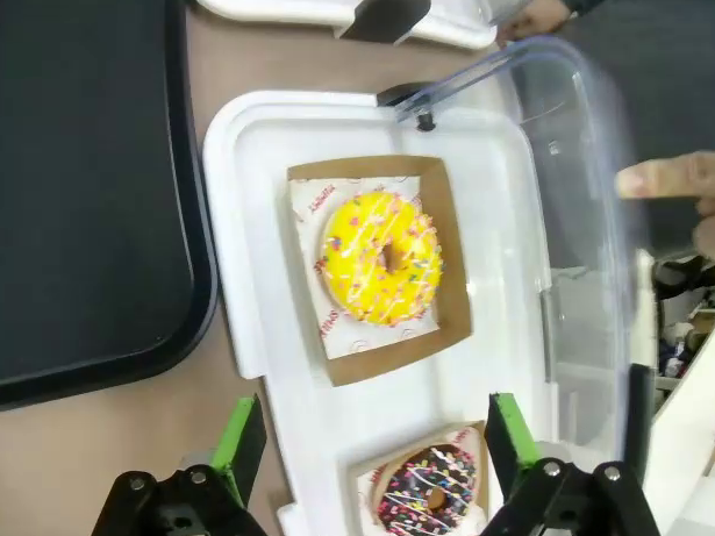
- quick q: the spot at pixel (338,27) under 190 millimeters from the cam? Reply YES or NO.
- NO
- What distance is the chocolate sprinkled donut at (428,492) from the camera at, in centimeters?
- 28.3 centimeters
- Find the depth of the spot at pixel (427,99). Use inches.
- 10.4 inches
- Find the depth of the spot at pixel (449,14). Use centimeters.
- 34.6 centimeters
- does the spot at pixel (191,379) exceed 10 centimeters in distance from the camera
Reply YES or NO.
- YES
